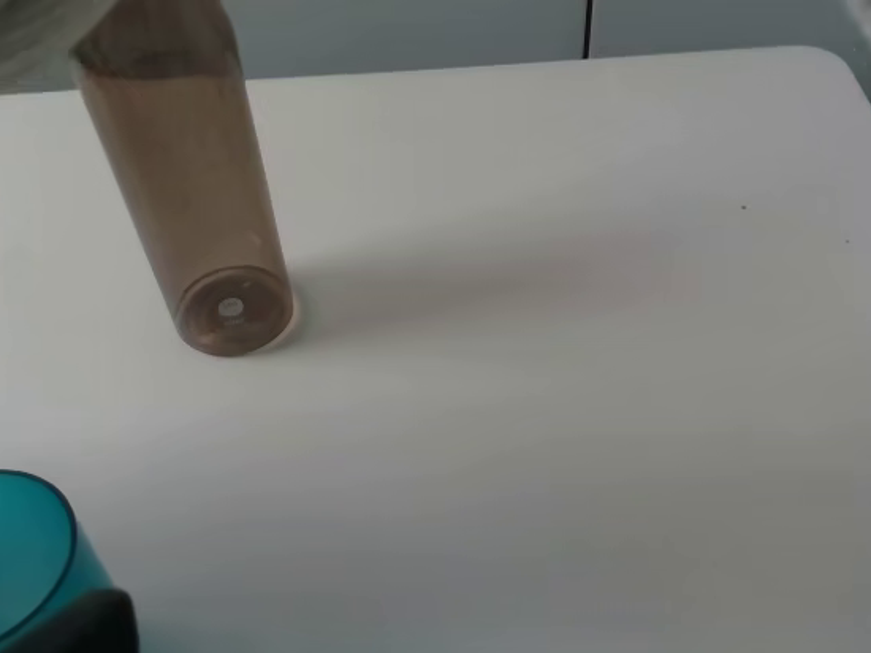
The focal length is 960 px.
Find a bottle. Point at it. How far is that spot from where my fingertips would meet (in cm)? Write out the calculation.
Where the fingertips would meet: pixel (471, 621), depth: about 12.0 cm
Bottle: pixel (160, 75), depth: about 35.6 cm
Forward = object depth - fingertip depth = 35.6 - 12.0 = 23.6 cm
Right of the fingertips: about -10.9 cm
Down from the fingertips: about -14.2 cm
Distance = sqrt(forward^2 + right^2 + down^2) = sqrt(23.6^2 + (-10.9)^2 + (-14.2)^2) = 29.6 cm
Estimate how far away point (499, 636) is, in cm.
39.3
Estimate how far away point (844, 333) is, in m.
0.50
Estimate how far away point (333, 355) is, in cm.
49.1
